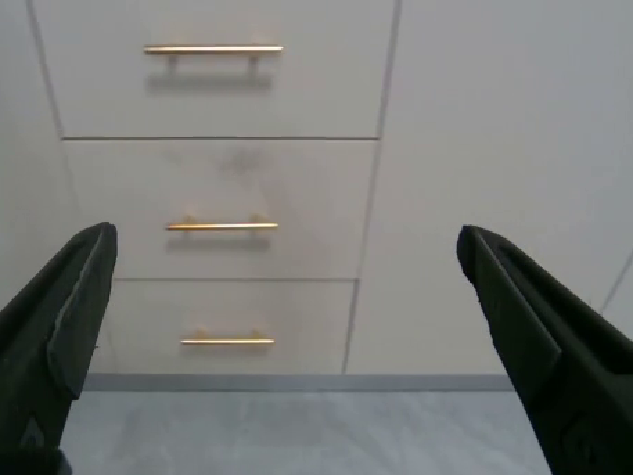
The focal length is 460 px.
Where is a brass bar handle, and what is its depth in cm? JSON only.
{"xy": [241, 50], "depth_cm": 53.0}
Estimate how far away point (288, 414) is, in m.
0.822
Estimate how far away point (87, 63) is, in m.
0.538
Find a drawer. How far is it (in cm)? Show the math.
Position in the image: (304, 92)
Opposite edges: (49, 68), (384, 68)
Size in the image = 384 - 49 = 335 px
True size ≈ 40.6 cm
Depth = focal length * true size / size in the image = 460 * 40.6 / 335 = 55.7 cm
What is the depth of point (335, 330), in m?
0.824
